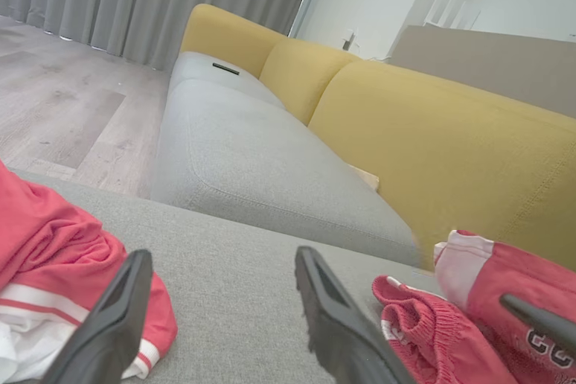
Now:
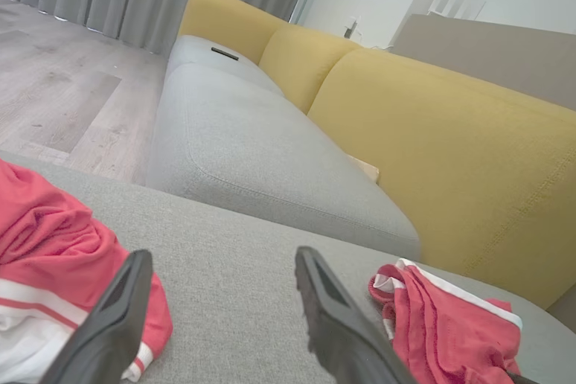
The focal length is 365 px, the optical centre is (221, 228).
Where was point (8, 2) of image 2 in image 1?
[14, 24]
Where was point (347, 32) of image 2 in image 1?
[346, 44]
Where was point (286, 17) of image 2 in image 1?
[286, 31]
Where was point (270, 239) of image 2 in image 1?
[270, 247]
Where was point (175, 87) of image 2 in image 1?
[177, 103]
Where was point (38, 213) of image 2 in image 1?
[54, 226]
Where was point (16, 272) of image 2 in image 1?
[35, 279]
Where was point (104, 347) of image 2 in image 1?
on the gripper
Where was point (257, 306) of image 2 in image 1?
[257, 310]
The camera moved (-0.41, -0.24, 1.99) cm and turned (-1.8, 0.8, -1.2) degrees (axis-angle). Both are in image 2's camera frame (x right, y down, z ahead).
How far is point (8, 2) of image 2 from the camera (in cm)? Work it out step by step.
Same point in image 1: (14, 24)
Lens distortion: too large to triangulate
Estimated depth ≈ 285.5 cm
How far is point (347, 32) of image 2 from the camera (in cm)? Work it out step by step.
Same point in image 1: (346, 44)
Lens distortion: small
Corrected for the turn = (346, 44) rotated by (1.8, -0.8, 1.2) degrees = (346, 33)
Parallax in x = 346 - 347 = -1 px, too small to triangulate
Estimated depth ≈ 216.0 cm
